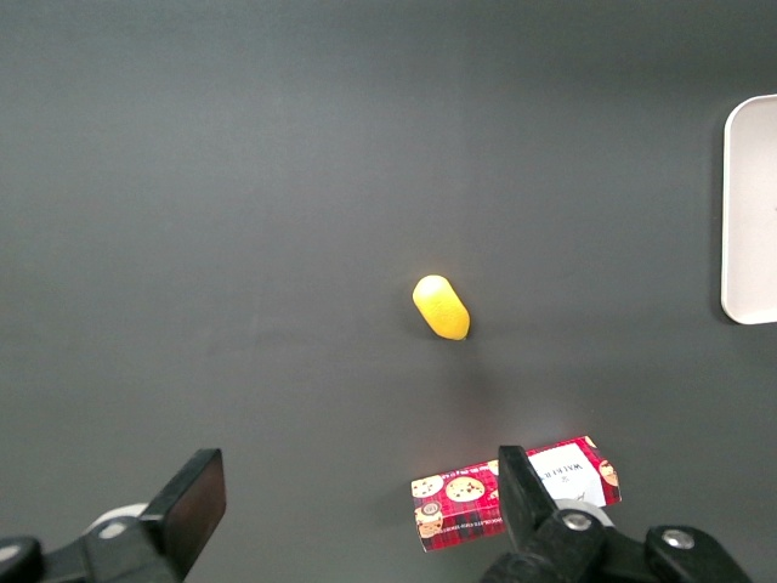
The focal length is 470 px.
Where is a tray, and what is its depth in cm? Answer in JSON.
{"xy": [749, 213], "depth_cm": 56.5}
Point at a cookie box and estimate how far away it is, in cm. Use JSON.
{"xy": [471, 501], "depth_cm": 55.1}
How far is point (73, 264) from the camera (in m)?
0.56
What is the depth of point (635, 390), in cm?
59.7
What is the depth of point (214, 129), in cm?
53.7
